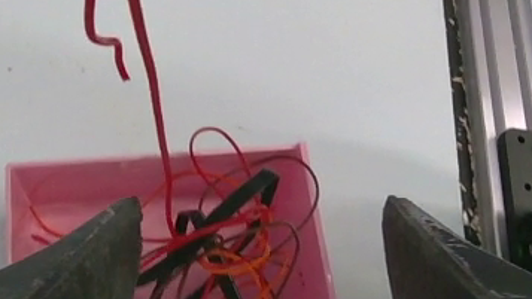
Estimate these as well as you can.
**With respect to the gripper, is the pink tray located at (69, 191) located on the left or on the right?**
Left

**Camera-to-pink tray range?**
0.354 m

